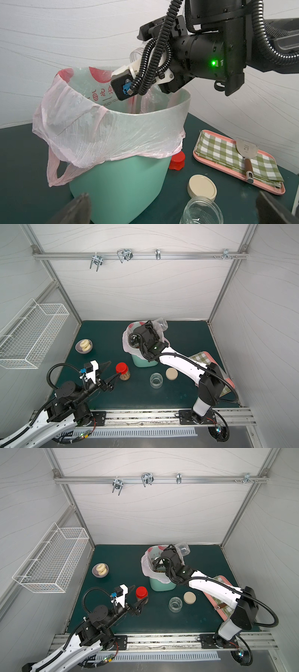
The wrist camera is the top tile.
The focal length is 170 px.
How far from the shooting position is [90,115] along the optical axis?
0.236m

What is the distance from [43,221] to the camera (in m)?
0.357

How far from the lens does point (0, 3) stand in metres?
0.457

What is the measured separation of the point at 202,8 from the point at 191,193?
407mm

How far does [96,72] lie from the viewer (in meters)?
0.348

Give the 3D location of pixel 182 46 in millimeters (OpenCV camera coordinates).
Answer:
(44, -81, 219)

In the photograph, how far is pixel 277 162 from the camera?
648 millimetres

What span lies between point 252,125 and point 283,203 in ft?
1.062

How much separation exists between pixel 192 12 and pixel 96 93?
23.4cm

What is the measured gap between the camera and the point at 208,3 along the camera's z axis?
168mm

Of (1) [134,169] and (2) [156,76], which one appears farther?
(1) [134,169]

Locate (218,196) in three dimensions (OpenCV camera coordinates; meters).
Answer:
(0.192, 0.220, 0.449)

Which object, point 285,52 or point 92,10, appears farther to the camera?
point 92,10

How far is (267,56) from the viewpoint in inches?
5.92

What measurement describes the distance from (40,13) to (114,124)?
0.469m

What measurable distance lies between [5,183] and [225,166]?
582 millimetres

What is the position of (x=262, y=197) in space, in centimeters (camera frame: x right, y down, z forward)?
(6.1, 4.4, 8.4)

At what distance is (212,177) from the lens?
507mm

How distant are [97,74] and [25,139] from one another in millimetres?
361

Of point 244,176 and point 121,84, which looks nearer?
point 121,84

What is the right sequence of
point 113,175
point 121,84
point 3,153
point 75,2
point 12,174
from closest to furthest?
point 121,84
point 113,175
point 12,174
point 3,153
point 75,2

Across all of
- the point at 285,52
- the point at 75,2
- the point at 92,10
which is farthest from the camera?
the point at 92,10

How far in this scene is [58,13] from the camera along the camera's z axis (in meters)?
0.535
